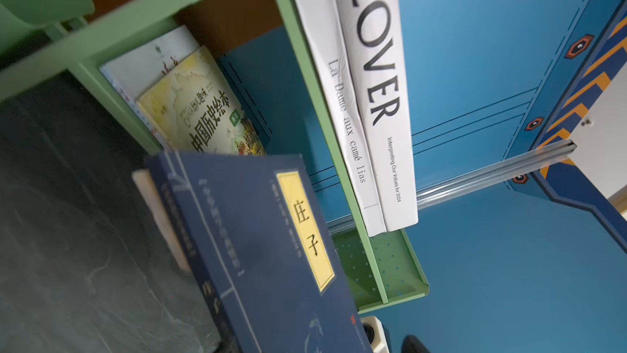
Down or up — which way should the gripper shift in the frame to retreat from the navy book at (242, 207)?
down
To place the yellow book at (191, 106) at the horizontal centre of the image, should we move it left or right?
right
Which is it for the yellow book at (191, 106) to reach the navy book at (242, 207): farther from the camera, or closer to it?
closer
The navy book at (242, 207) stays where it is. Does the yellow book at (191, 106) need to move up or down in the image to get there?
down
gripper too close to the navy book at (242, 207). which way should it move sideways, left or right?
right
